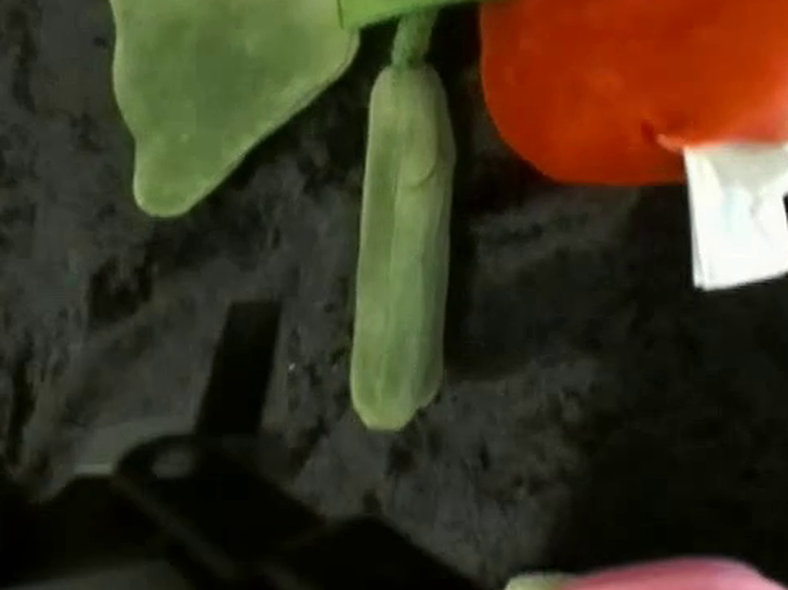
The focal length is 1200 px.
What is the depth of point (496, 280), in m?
0.31
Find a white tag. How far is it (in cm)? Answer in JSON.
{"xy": [739, 178], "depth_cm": 22.5}
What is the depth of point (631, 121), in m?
0.23
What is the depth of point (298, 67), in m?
0.28
